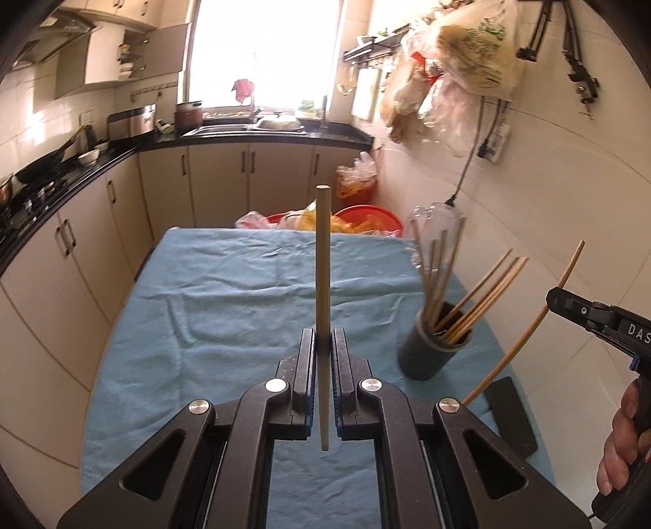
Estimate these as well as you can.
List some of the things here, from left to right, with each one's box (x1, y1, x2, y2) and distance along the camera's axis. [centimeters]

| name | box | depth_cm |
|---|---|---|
| brown pot | [175, 102, 204, 133] | 128.9 |
| stainless steel sink | [184, 124, 306, 137] | 133.9 |
| pink cloth | [232, 79, 255, 104] | 126.3 |
| white plastic bag | [235, 211, 276, 229] | 91.4 |
| white plastic bag | [380, 54, 416, 127] | 75.3 |
| dark gray cup | [398, 302, 472, 381] | 30.5 |
| white plastic bag | [419, 74, 481, 157] | 54.7 |

